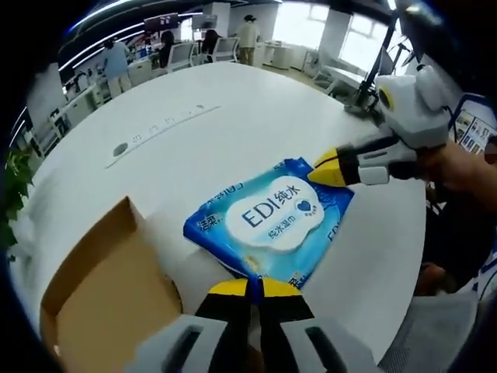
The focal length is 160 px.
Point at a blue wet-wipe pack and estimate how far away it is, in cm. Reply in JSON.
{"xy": [269, 220], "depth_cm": 15.0}
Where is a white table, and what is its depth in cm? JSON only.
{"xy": [194, 148], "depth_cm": 25.3}
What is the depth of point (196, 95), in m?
0.37
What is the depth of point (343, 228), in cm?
20.4
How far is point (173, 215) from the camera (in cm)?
18.7
